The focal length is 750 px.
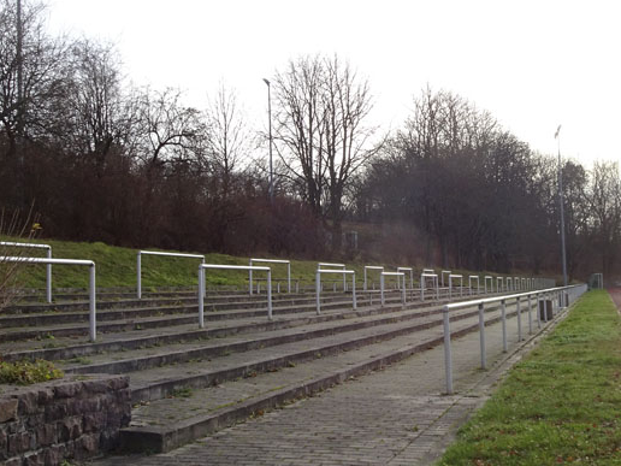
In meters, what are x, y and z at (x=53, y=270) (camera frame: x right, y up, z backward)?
(-5.05, -0.73, -15.24)

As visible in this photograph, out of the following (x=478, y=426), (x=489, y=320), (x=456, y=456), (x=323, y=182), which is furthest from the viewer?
(x=323, y=182)

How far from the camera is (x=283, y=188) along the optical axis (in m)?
41.2

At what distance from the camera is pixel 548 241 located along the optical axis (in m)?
69.7

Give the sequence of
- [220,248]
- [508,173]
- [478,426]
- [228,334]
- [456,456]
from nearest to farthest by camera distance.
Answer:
[456,456]
[478,426]
[228,334]
[220,248]
[508,173]

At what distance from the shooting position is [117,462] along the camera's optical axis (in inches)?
225

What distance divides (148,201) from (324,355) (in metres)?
15.8

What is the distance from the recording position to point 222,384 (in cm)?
849

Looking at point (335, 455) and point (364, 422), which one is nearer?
point (335, 455)

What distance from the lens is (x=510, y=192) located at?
194 feet

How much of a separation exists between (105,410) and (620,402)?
5208 millimetres

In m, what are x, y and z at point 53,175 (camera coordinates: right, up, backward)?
(-7.63, 1.73, -22.97)

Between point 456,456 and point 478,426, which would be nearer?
point 456,456

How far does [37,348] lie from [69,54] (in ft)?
64.5

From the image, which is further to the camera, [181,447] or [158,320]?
[158,320]

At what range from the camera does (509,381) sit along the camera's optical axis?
32.2ft

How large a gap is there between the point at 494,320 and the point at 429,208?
2956 cm

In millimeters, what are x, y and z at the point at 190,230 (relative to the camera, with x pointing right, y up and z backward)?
(-4525, 97, -28909)

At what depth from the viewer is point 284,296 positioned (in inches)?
739

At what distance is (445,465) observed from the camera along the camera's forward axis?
5382mm

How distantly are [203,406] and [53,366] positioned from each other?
1.51 m

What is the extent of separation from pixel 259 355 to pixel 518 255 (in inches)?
2371

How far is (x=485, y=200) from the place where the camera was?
55.9 metres
